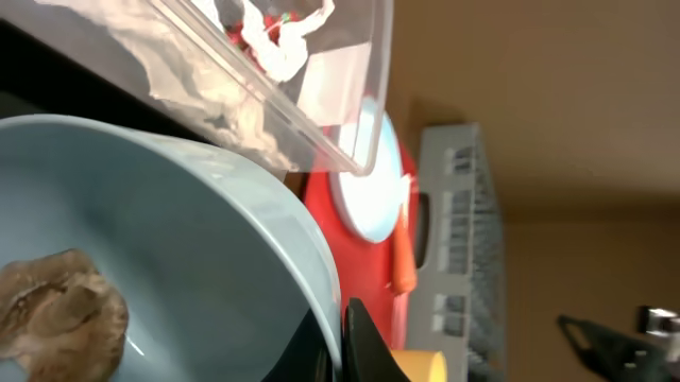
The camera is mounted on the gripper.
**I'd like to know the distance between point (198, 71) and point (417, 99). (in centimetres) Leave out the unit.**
54.2

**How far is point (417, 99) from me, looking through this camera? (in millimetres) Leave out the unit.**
673

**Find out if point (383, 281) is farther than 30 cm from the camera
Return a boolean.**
true

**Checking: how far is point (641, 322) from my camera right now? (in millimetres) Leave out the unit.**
493

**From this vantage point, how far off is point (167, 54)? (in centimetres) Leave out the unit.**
18.6

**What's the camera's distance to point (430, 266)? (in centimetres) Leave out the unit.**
56.8

